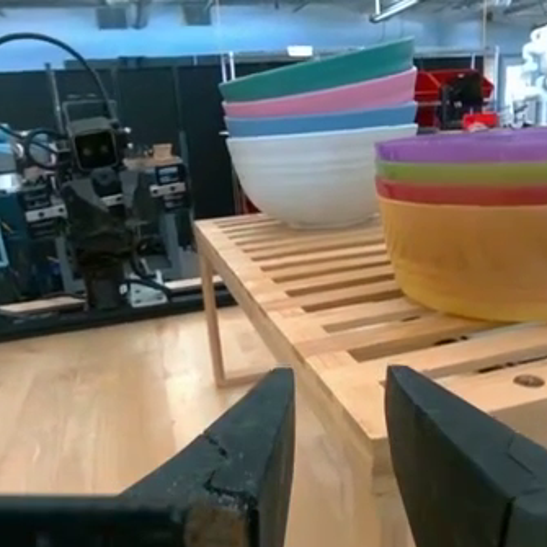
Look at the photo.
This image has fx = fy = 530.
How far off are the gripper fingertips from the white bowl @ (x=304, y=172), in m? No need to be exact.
0.25 meters
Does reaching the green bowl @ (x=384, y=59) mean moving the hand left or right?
Right
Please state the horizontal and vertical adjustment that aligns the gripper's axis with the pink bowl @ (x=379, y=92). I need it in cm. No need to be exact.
5 centimeters right, 6 centimeters up
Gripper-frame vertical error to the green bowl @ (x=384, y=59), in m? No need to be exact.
0.08 meters up
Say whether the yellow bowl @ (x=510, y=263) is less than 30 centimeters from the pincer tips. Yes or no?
Yes
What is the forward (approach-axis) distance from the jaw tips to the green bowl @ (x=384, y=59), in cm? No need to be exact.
28 centimeters
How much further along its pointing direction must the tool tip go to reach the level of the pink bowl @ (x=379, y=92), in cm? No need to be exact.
28 centimeters
